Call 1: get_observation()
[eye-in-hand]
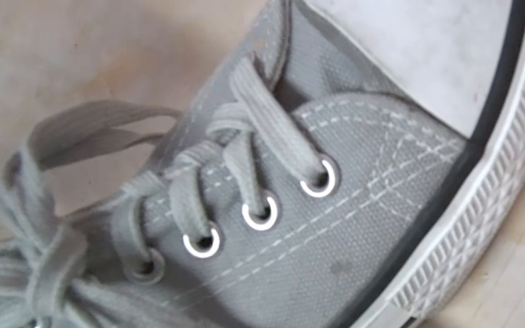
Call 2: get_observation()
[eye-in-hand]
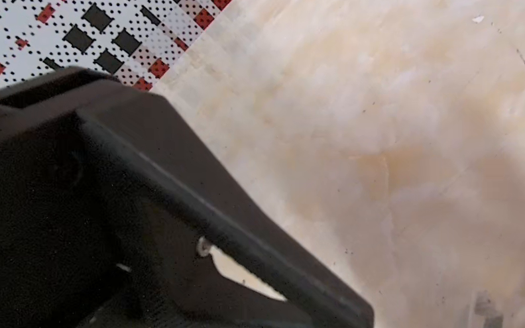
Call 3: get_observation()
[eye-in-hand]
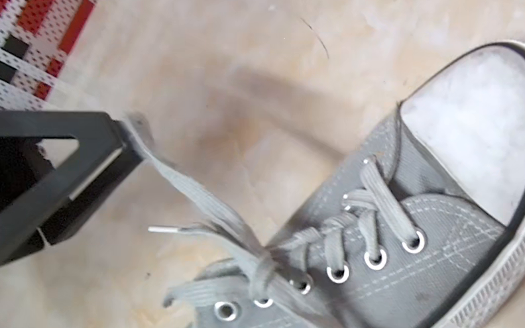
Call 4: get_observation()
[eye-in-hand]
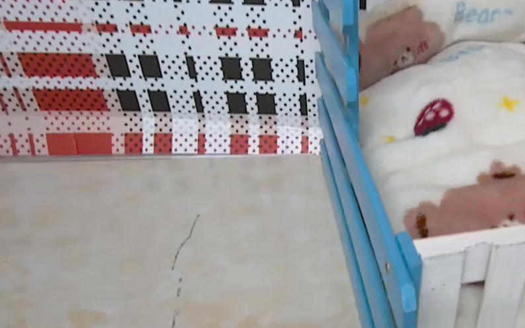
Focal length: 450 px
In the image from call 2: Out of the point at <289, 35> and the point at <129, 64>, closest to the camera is the point at <289, 35>.
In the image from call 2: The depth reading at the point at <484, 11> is 24.7cm.
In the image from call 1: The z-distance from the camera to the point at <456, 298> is 10.8cm.
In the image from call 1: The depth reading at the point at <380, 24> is 10.2cm.
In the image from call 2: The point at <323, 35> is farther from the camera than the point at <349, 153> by 9.6cm.
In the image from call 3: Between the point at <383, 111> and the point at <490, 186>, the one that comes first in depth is the point at <490, 186>.
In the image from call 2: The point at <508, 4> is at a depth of 23.6cm.
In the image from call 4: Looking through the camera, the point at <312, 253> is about 33.6cm away.
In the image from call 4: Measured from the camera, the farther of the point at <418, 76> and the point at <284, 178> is the point at <284, 178>.
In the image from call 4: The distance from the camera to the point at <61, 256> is 37.6cm.
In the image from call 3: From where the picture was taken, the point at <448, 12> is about 23.6cm away.
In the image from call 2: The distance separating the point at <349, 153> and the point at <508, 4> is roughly 12.0cm.
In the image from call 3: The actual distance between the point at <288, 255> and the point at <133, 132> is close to 10.9cm.
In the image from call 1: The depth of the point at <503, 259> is 10.2cm.
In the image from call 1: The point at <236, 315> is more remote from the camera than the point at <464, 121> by 2.2cm.
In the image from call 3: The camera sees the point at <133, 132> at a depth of 25.2cm.
